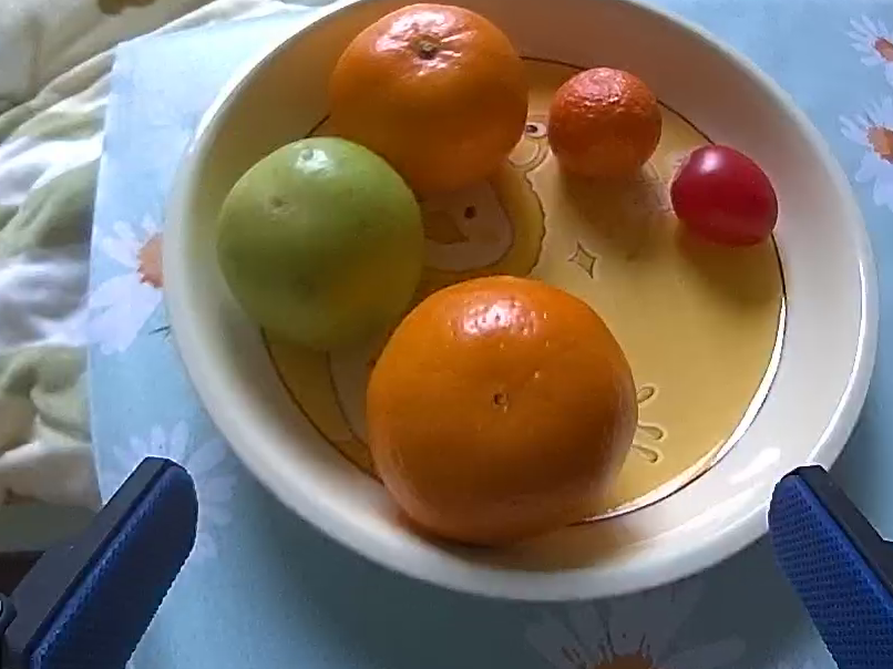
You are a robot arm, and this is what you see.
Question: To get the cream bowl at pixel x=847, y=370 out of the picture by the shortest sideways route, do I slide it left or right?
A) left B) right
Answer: B

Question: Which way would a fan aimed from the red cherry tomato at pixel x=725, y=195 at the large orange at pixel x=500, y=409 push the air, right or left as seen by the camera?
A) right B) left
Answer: B

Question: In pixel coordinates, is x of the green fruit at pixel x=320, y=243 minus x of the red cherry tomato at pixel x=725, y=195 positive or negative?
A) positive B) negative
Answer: B

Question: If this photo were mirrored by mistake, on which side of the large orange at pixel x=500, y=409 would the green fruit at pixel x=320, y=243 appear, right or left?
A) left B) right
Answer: B

